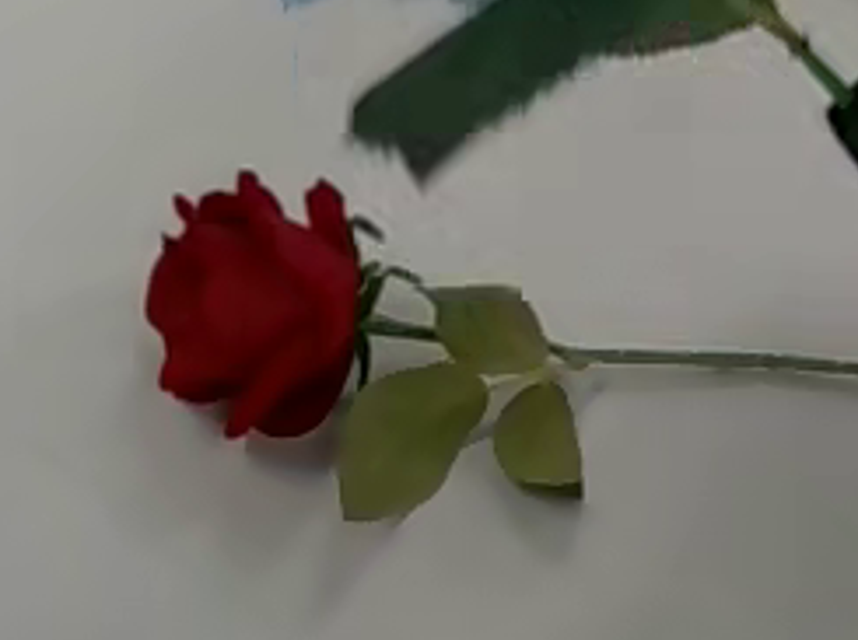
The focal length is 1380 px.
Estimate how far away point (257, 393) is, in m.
0.423
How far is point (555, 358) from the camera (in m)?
0.505
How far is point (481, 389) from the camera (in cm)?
46.1
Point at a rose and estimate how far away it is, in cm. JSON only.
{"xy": [253, 295], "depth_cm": 42.1}
